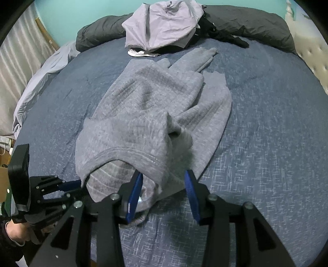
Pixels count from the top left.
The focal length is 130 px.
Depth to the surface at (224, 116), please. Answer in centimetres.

25.0 centimetres or so.

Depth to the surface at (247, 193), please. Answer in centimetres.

17.6 centimetres or so.

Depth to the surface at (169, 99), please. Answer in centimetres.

27.0 centimetres or so.

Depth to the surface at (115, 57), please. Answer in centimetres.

49.8 centimetres or so.

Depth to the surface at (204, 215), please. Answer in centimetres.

6.5 centimetres or so.

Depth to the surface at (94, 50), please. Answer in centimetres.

66.4 centimetres or so.

